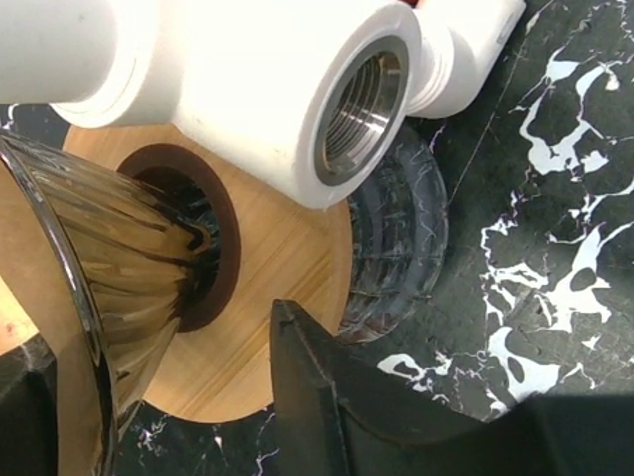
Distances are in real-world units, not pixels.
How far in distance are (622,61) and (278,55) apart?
16.4cm

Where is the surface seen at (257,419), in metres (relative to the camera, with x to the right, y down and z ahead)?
(-0.033, 0.096, 0.322)

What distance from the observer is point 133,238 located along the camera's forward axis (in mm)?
149

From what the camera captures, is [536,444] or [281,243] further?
[281,243]

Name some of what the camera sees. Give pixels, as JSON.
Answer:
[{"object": "glass dripper", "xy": [132, 267]}]

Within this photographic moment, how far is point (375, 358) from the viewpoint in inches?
11.05

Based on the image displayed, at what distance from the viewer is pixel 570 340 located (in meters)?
0.238

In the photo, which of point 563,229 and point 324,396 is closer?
point 324,396

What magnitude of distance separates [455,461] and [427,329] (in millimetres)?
225

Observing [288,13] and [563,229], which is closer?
[288,13]

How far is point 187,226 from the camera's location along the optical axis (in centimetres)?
17.5

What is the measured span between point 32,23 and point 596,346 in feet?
0.712

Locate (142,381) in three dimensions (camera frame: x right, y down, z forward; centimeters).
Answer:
(-4.5, 3.7, 15.0)

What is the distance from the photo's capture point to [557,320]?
0.239 m

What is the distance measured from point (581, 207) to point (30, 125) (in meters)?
0.341

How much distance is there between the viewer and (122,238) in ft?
0.472

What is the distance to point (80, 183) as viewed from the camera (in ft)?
0.462

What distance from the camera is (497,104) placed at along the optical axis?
0.240m
